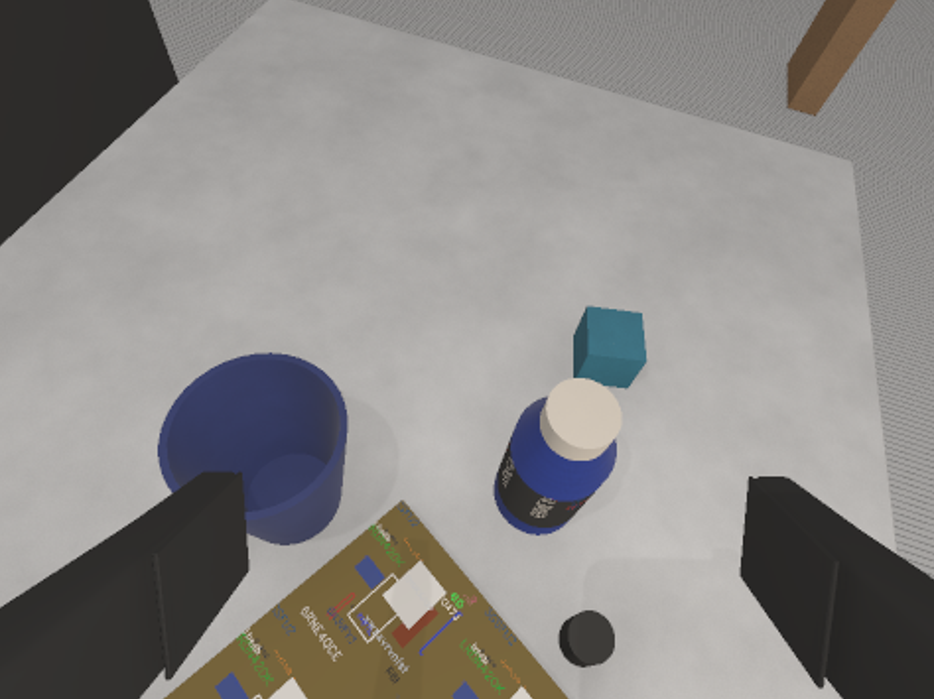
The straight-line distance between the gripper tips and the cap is seventeen centimetres.
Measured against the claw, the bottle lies right.
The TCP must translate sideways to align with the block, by six centimetres to the right.
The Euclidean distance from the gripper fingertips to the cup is twenty centimetres.
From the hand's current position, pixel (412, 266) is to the left.
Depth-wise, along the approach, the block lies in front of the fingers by twenty-one centimetres.
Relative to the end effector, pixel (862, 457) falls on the right.
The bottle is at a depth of twenty-two centimetres.
